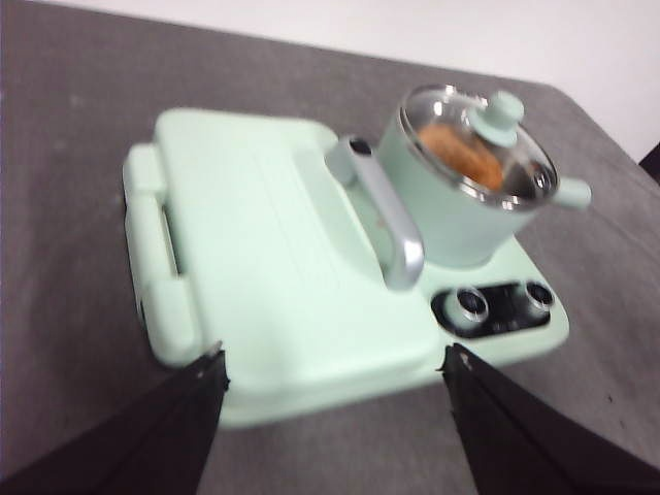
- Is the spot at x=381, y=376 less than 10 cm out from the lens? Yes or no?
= No
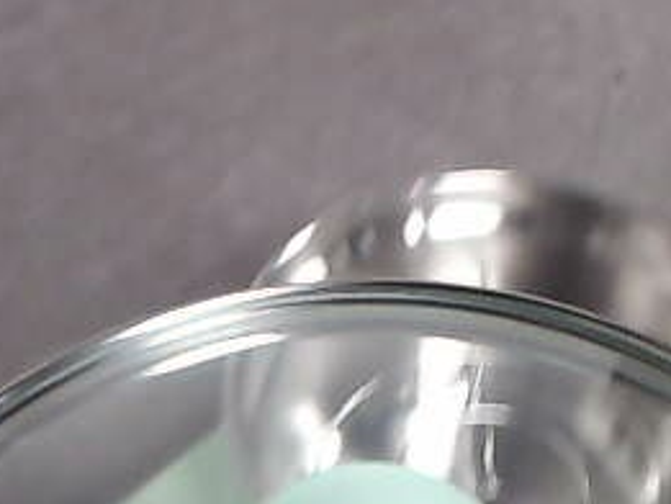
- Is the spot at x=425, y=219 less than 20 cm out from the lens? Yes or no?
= No
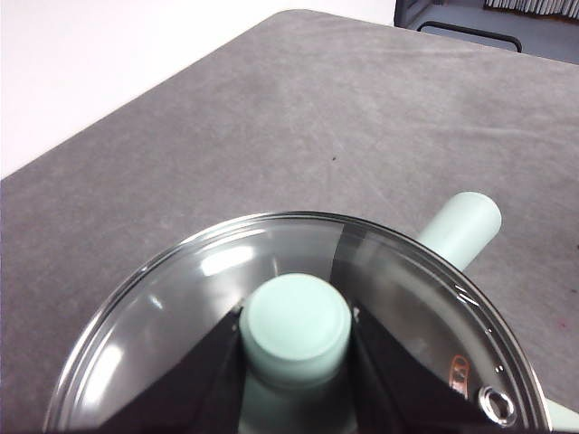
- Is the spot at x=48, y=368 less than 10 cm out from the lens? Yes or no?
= No
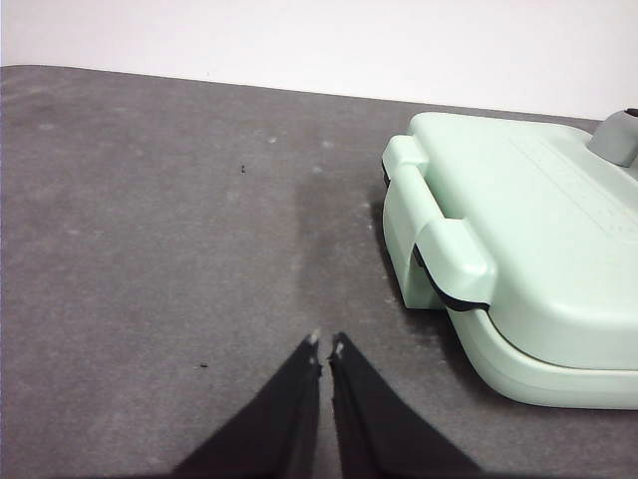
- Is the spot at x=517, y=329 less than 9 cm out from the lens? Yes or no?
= No
